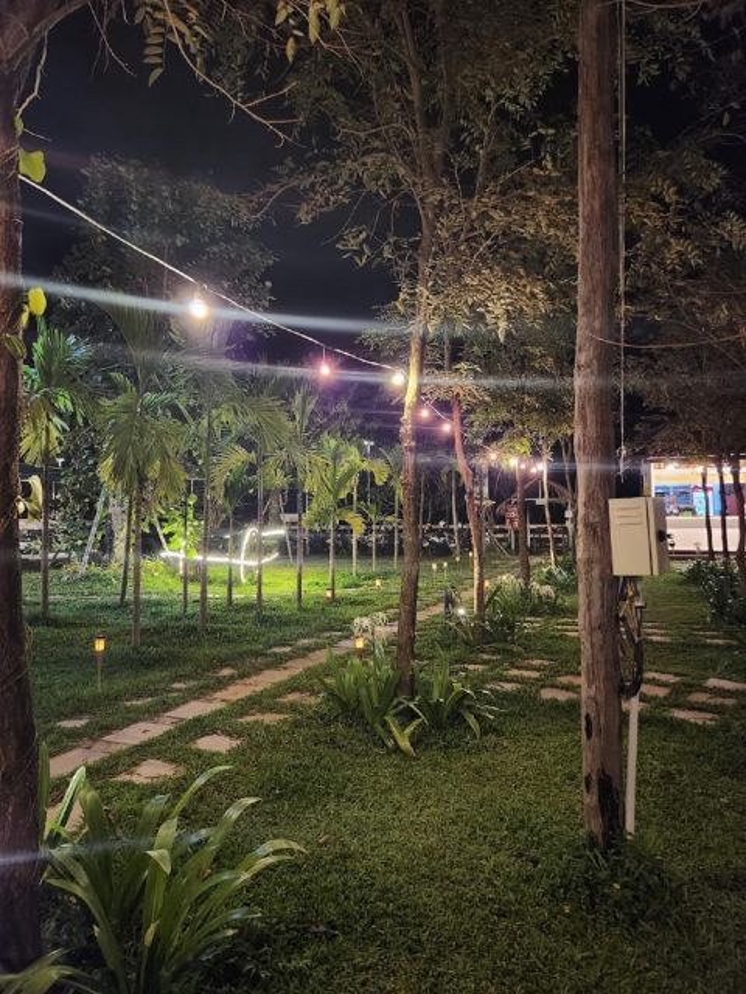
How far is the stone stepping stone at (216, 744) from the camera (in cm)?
512.9
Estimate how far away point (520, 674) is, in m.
7.238
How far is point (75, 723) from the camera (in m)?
5.531
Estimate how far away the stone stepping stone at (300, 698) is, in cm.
632.4
